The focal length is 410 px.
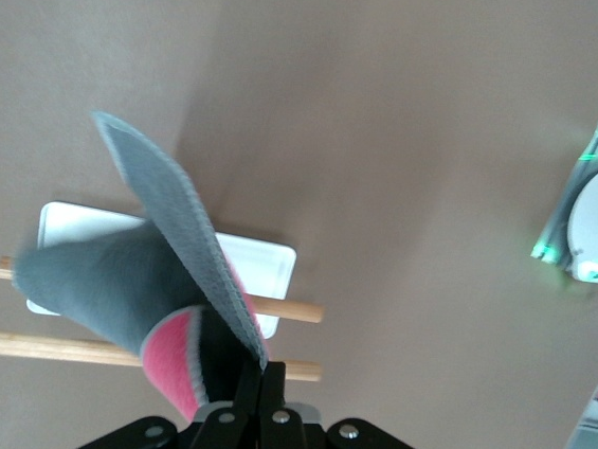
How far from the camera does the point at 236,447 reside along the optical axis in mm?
101

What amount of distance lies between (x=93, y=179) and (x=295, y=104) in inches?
7.98

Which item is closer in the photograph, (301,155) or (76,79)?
(76,79)

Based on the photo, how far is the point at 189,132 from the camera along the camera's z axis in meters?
0.38

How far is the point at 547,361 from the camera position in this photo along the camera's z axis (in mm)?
607

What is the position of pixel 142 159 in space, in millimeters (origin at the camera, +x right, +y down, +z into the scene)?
(-74, -31, 191)

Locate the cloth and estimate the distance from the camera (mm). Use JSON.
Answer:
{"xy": [107, 279], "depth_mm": 238}

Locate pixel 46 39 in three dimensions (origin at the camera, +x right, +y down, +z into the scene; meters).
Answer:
(-0.208, -0.152, 0.331)

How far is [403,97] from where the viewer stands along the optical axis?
0.44m

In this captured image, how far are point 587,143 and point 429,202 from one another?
239 millimetres

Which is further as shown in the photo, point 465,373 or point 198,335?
point 465,373

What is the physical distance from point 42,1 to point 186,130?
14.8cm

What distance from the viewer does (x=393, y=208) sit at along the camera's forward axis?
467mm

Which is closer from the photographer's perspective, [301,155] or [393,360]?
[301,155]

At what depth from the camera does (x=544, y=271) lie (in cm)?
56.2

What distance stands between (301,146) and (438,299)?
26.4cm

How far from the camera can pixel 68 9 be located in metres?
0.33

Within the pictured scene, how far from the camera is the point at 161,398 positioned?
0.43 metres
